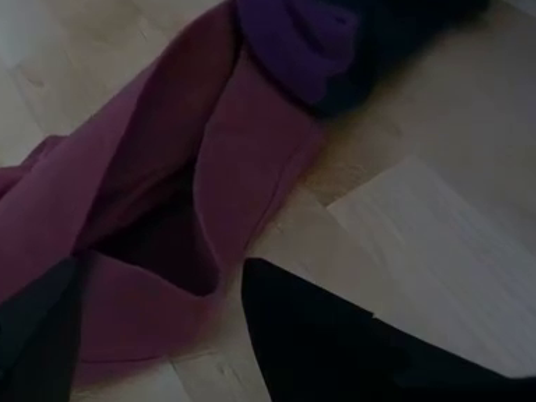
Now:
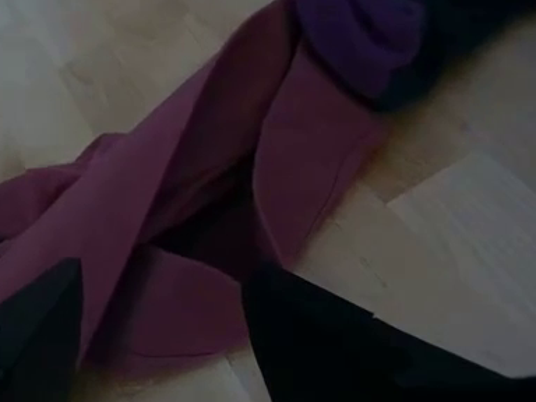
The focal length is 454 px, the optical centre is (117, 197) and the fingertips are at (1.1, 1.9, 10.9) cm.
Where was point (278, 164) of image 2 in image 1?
[219, 168]
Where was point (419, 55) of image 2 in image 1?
[354, 63]
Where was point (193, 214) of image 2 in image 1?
[136, 218]
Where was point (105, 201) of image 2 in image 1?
[41, 206]
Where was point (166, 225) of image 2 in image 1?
[107, 230]
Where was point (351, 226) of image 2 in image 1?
[292, 230]
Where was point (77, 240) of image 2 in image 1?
[16, 245]
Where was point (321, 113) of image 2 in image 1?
[262, 118]
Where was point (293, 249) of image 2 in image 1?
[235, 254]
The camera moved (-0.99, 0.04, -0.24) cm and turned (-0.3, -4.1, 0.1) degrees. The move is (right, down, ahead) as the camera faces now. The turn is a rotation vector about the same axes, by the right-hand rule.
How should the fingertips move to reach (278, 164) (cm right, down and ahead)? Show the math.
In image 1: (219, 168)
Lens distortion: small
Corrected for the turn = (219, 168) rotated by (0.3, 4.1, -0.1) degrees = (254, 165)
Parallax in x = 254 − 278 = -24 px
Pixels from centre = 254 − 117 = 137 px
Depth = (focal length × move right − pixels from centre × move ahead) ÷ parallax = (454 × (-0.99) − 137 × (-0.24)) ÷ (-24) = (-449.46 − (-32.88)) ÷ (-24) = -416.58 ÷ (-24) = 17.4 cm
Right of the camera = (x − centre x) × depth ÷ focal length = (278 − 117) × 17.4 ÷ 454 = 6.2 cm
Down from the camera = (y − centre y) × depth ÷ focal length = (164 − 197) × 17.4 ÷ 454 = -1.3 cm
From the fingertips = (right, down, depth) − fingertips = (6.2, -1.3, 17.4) − (1.1, 1.9, 10.9) = (5.1, -3.2, 6.5) cm
Would closing now pinch that exact spot? no
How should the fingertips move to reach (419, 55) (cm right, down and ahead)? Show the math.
In image 1: (354, 63)
Lens distortion: small
Corrected for the turn = (354, 63) rotated by (0.3, 4.1, -0.1) degrees = (397, 54)
Parallax in x = 397 − 419 = -22 px
Pixels from centre = 397 − 117 = 280 px
Depth = (focal length × move right − pixels from centre × move ahead) ÷ parallax = (454 × (-0.99) − 280 × (-0.24)) ÷ (-22) = (-449.46 − (-67.2)) ÷ (-22) = -382.26 ÷ (-22) = 17.4 cm
Right of the camera = (x − centre x) × depth ÷ focal length = (419 − 117) × 17.4 ÷ 454 = 11.6 cm
Down from the camera = (y − centre y) × depth ÷ focal length = (55 − 197) × 17.4 ÷ 454 = -5.4 cm
From the fingertips = (right, down, depth) − fingertips = (11.6, -5.4, 17.4) − (1.1, 1.9, 10.9) = (10.5, -7.3, 6.5) cm
Would closing now pinch that exact spot? no
